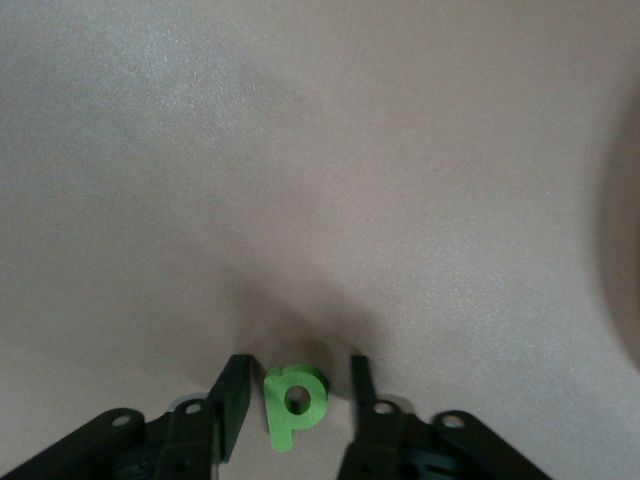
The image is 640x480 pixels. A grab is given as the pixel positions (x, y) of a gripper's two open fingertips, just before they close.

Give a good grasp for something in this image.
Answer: [[293, 345], [305, 460]]

